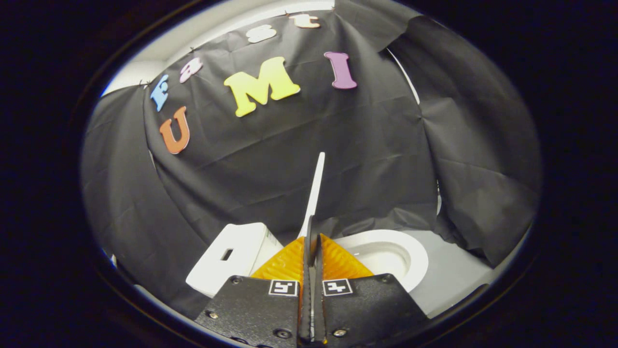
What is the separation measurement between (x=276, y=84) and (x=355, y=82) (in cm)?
45.2

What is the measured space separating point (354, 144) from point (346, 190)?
360 millimetres

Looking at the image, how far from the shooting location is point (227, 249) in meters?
0.389

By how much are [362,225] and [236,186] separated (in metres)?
0.989

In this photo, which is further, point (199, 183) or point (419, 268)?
point (199, 183)

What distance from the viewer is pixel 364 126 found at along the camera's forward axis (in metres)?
0.864

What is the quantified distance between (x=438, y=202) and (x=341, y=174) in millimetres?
803

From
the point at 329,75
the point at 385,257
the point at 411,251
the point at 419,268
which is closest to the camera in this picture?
the point at 419,268

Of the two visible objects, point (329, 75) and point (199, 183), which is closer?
point (329, 75)

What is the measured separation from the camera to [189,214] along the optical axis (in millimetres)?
954

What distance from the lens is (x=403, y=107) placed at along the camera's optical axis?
71.9 centimetres

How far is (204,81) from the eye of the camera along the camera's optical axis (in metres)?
0.617

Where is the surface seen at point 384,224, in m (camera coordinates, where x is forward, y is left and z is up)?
(1.078, -0.558, -0.431)

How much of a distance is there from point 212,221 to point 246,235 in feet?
2.871

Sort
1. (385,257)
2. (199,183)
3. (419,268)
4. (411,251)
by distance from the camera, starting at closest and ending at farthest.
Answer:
1. (419,268)
2. (411,251)
3. (385,257)
4. (199,183)

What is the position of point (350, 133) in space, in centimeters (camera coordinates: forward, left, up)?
(87.8, -22.2, 29.3)

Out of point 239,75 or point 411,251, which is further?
point 239,75

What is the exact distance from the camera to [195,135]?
768 millimetres

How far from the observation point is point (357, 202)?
1.078 metres

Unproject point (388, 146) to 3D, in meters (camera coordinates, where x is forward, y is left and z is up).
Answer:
(0.891, -0.475, 0.213)

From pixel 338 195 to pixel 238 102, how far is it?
938 millimetres

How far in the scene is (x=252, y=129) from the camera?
2.672 feet

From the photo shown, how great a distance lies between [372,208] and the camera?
107.4 cm
